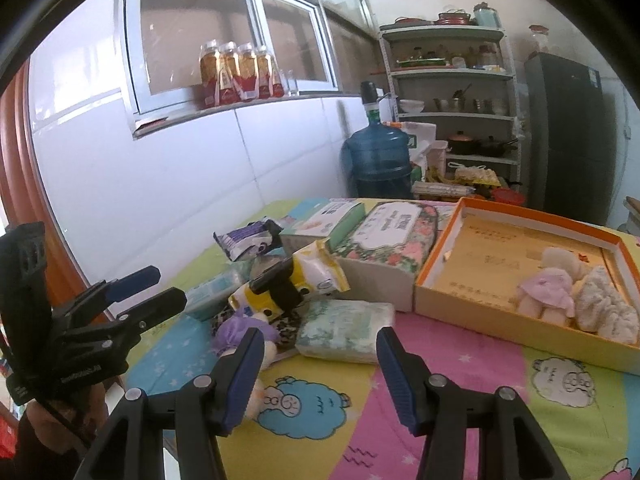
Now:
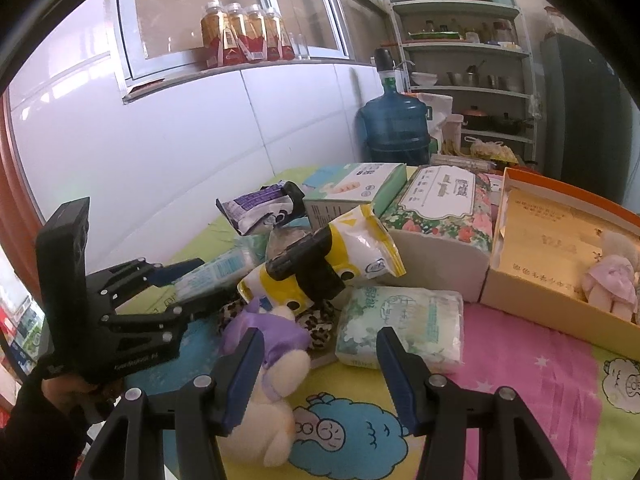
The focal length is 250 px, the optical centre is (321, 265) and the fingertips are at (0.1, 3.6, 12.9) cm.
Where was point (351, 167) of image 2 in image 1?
[319, 206]
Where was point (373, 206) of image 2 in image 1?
[327, 240]
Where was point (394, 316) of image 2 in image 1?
[339, 320]
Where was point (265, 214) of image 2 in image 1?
[250, 246]
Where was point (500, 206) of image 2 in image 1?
[446, 233]
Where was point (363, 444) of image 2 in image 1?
[313, 412]
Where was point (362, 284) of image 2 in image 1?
[318, 298]
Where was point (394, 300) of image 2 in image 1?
[340, 309]
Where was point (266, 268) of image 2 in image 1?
[249, 285]
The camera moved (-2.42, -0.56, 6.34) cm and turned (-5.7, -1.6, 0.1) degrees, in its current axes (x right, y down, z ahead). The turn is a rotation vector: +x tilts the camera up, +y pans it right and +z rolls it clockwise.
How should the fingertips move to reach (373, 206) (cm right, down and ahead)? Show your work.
In image 1: (327, 240)
Lens distortion: small
Corrected for the turn = (327, 240) rotated by (5.7, 1.6, -0.1) degrees = (334, 214)
Disparity in x = 334 − 373 = -39 px
Pixels from centre = 334 − 321 = 13 px
Depth = (focal length × move right − pixels from centre × move ahead) / disparity = (250 × (-2.42) − 13 × 6.34) / (-39) = (-605 − 82.42) / (-39) = -687.42 / (-39) = 17.6 cm
Right of the camera ≈ 3.8 cm
Down from the camera ≈ -4.3 cm
Offset = (right, down, depth) − fingertips = (3.8, -4.3, 17.6) − (0.1, 3.6, 12.9) = (3.7, -7.9, 4.7) cm
If I closed now, would that point be between the fingertips? no
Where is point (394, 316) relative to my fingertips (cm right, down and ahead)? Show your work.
In image 1: (339, 320)
Lens distortion: too large to triangulate
Depth ≈ 14.5 cm
Right of the camera ≈ 4.4 cm
Down from the camera ≈ 3.1 cm
Offset = (right, down, depth) − fingertips = (4.4, 3.1, 14.5) − (0.1, 3.6, 12.9) = (4.3, -0.5, 1.6) cm
If I closed now, would that point be between the fingertips? no
